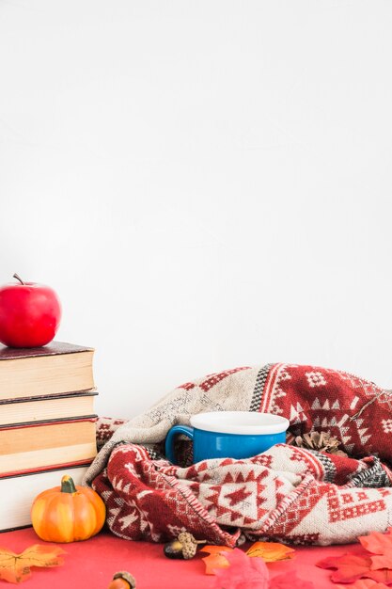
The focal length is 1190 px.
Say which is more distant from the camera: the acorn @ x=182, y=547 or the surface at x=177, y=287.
The surface at x=177, y=287, I'd say.

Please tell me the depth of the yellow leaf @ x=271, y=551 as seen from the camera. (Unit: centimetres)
The yellow leaf @ x=271, y=551 sits about 120.4 cm away.

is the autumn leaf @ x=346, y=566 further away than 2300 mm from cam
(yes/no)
no

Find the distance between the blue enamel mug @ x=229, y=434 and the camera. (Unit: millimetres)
About 1299 mm.

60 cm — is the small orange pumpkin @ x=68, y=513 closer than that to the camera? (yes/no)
no

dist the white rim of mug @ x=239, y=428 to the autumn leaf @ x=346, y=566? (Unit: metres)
Roughly 0.201 m.

